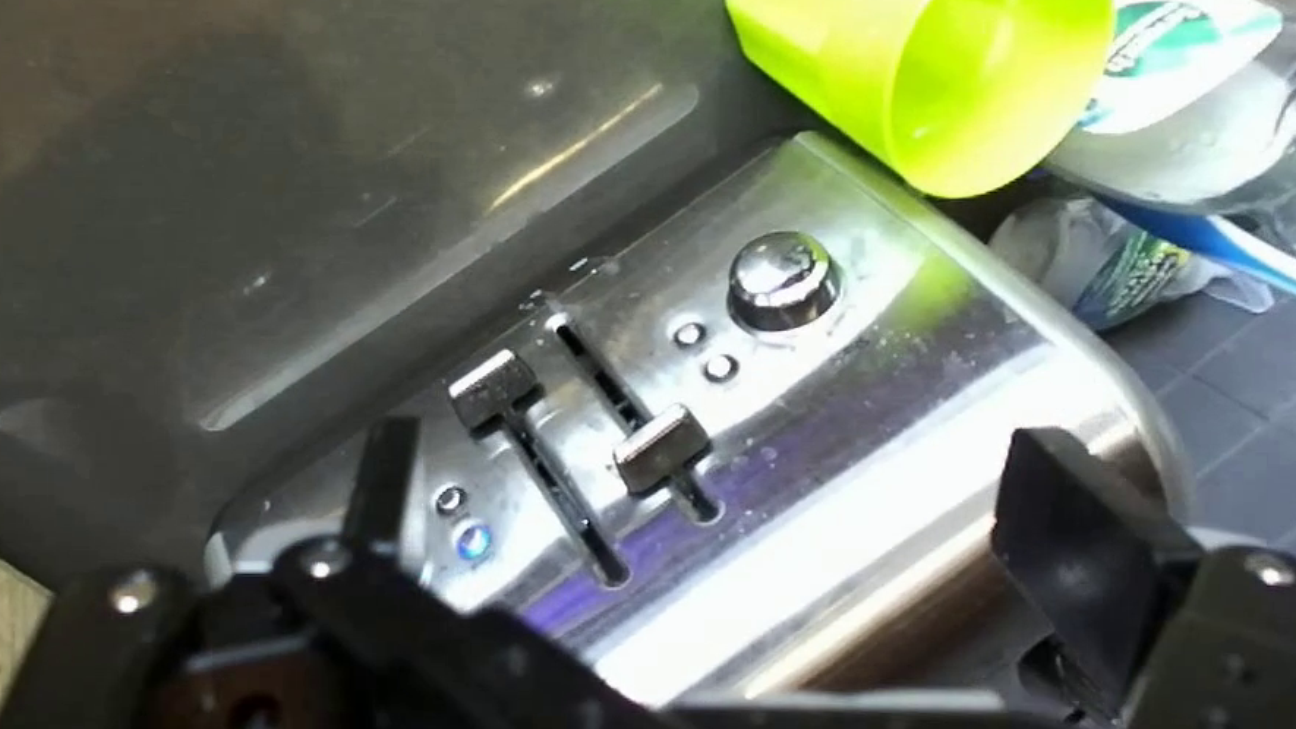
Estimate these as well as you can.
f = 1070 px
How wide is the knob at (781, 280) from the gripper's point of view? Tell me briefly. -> I'd estimate 3.5 cm.
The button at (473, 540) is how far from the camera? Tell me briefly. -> 35.1 cm from the camera.
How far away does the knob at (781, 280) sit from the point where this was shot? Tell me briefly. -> Roughly 35.1 cm from the viewpoint.
